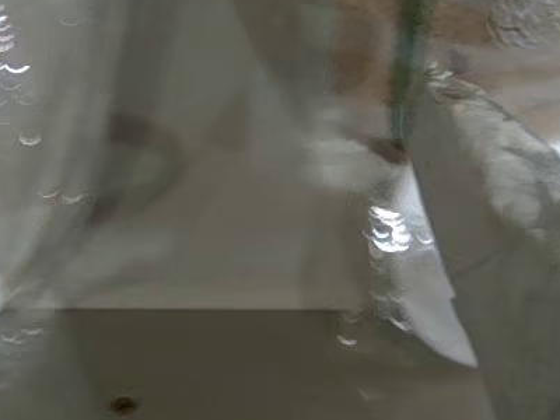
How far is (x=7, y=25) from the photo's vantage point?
0.727 feet

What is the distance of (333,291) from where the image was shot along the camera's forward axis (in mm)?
282

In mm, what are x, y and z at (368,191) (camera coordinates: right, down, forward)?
(23, -6, 263)

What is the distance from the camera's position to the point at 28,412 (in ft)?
0.792

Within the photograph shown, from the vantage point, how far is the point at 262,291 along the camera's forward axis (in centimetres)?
28.0

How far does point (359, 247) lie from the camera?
27.4 centimetres

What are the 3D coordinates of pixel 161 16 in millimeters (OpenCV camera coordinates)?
(-31, -50, 231)

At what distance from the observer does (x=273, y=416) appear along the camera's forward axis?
246 mm

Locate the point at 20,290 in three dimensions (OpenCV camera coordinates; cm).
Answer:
(-7.7, 2.4, 26.1)

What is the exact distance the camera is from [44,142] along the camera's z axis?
23.7 centimetres

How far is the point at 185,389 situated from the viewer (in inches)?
9.89

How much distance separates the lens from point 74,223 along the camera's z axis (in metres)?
0.258
